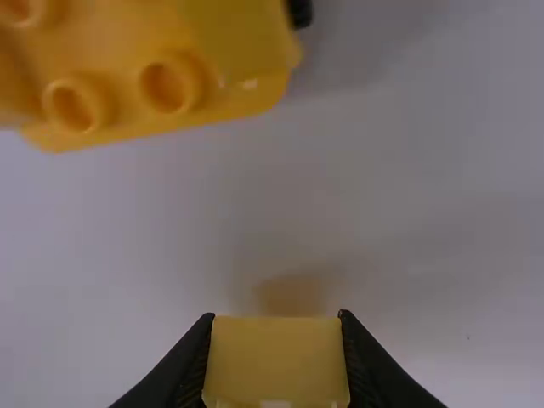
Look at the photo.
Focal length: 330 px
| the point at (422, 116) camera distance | 6.6 cm. |
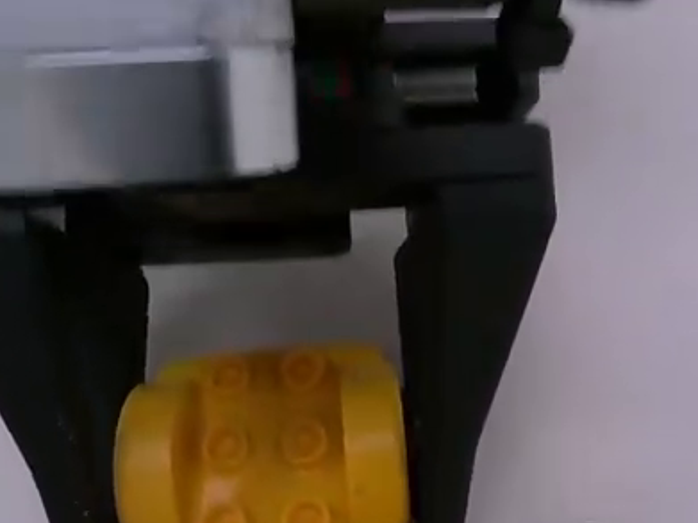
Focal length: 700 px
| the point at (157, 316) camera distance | 18.6 cm. |
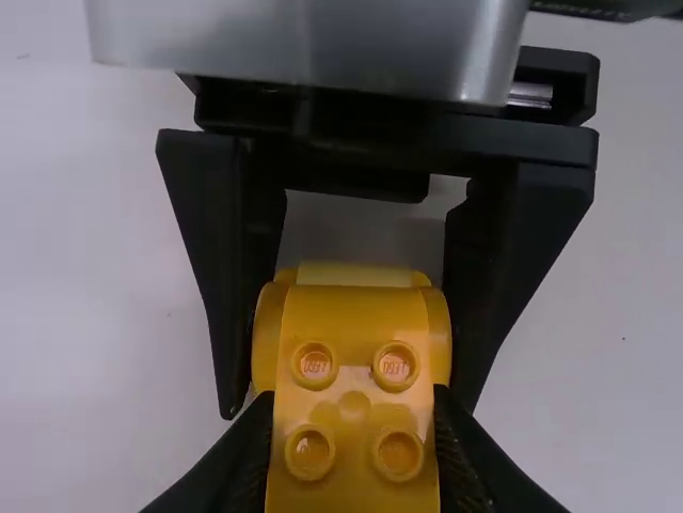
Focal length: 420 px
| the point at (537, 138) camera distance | 8.8 cm. |
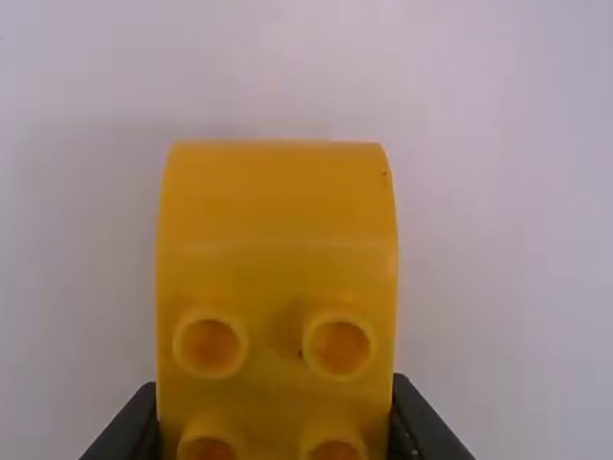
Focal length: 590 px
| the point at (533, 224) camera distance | 11.9 cm. |
